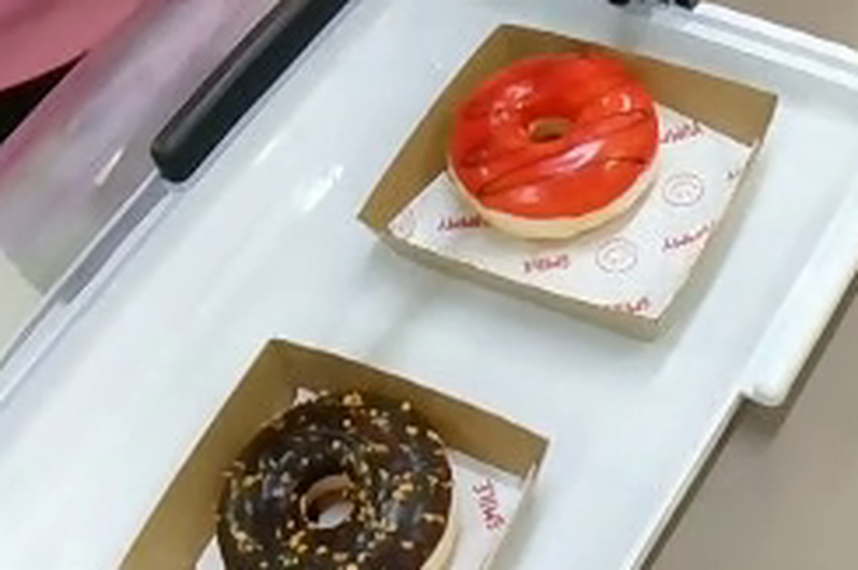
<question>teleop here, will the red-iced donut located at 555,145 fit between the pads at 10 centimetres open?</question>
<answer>Yes</answer>
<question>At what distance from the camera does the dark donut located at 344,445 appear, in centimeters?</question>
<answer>47.1 centimetres</answer>
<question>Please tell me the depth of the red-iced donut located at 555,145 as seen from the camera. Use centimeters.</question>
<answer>53.1 centimetres</answer>
